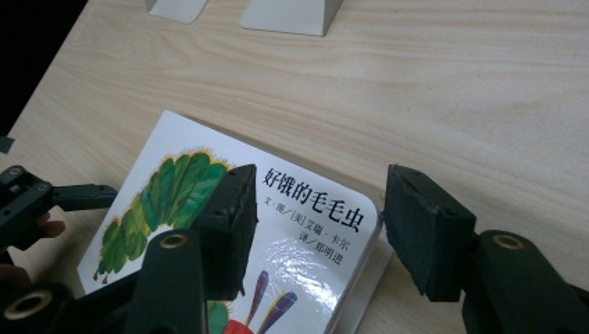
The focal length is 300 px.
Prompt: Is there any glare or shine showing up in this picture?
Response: Yes, on the glossy cover

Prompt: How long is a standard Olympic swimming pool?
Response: A standard Olympic swimming pool is 50 metres long.

Prompt: depth from camera for the spot at 214,294
Measure in cm.
Response: approx. 7.4 cm

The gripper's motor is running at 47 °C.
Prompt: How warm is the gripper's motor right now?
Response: 47 °C

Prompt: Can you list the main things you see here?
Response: Picture book, black gripper jaws, wooden tabletop, pale metal pieces

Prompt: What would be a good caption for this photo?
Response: A robot gripper reaches for a Chinese picture book on a wooden table.

Prompt: Between the book at pixel 159,209 and the spot at 377,131, what's closest to the camera?
Response: the spot at 377,131

Prompt: How much distance separates the camera from the spot at 418,18? Measure in cm.
Response: approx. 16.3 cm

